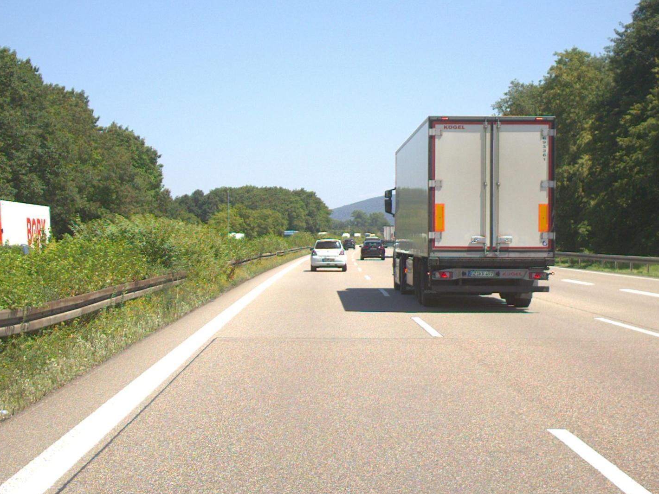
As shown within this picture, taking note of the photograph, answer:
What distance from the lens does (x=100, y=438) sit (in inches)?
485

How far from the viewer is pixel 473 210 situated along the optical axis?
3145 centimetres

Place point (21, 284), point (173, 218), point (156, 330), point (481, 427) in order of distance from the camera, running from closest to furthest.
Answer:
point (481, 427) → point (21, 284) → point (156, 330) → point (173, 218)

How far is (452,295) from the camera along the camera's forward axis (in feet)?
112

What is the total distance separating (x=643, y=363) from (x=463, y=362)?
2183 millimetres

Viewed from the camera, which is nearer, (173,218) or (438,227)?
(438,227)

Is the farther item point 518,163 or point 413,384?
point 518,163

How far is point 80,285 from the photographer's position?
21.0m

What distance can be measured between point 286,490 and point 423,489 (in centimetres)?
83

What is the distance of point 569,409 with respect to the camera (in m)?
14.1

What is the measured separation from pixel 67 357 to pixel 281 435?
6.43 m

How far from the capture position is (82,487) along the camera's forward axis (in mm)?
9628

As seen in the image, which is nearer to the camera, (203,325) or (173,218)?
(203,325)

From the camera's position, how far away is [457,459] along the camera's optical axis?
1093 centimetres

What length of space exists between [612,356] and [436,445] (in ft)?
30.7

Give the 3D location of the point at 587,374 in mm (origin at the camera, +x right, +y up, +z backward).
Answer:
(2913, -1422, -17923)

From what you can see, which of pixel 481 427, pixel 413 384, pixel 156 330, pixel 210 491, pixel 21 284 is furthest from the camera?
pixel 156 330

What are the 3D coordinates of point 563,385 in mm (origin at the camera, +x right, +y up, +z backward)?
(2424, -1424, -16508)

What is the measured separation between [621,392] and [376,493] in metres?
6.77

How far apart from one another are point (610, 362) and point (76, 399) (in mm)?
7533

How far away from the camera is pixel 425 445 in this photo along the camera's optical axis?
38.2 feet

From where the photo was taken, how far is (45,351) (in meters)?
17.5

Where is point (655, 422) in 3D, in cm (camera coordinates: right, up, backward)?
(272, -145, -1323)
